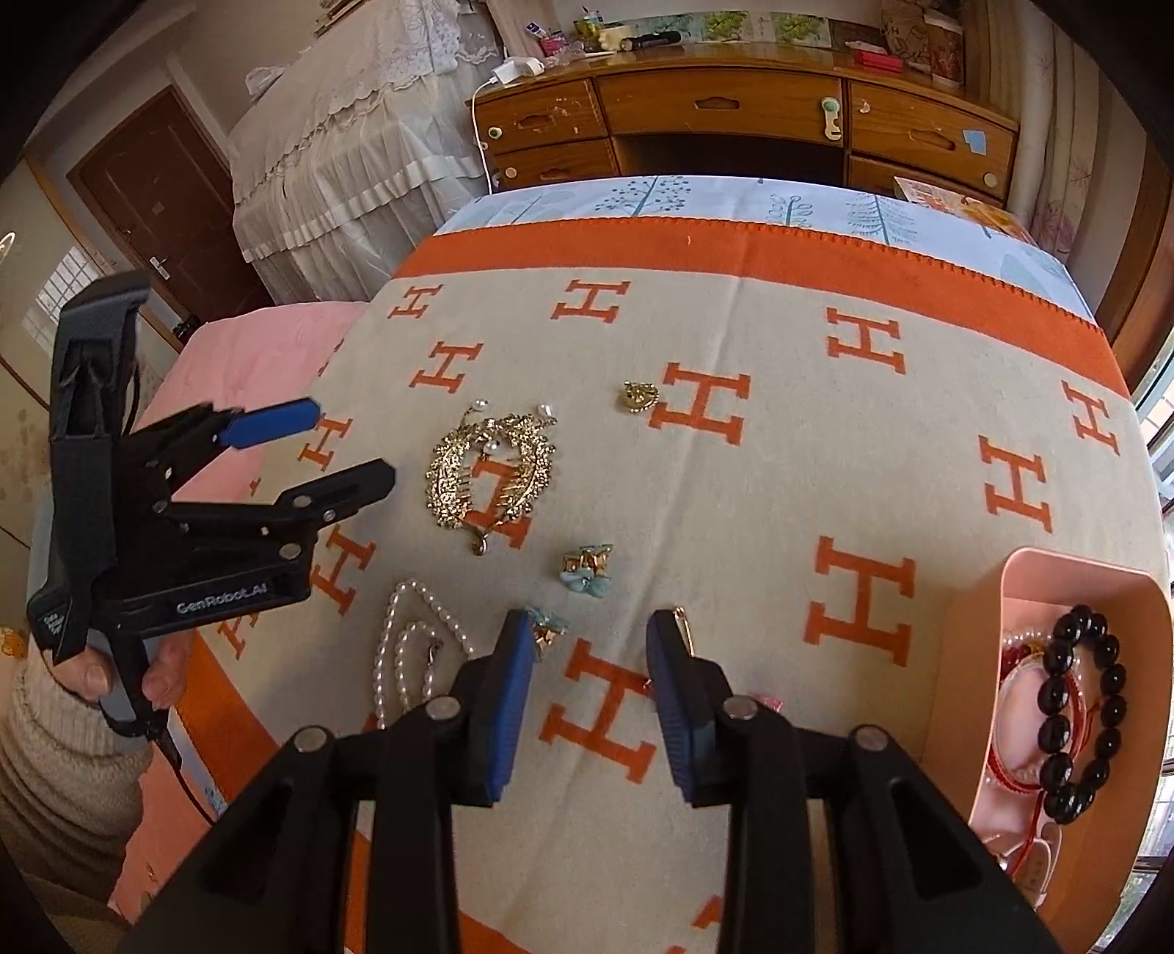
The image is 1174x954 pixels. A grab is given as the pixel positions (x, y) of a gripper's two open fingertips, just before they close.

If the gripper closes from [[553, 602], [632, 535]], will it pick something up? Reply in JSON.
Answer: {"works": true}

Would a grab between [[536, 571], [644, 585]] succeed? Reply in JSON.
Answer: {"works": true}

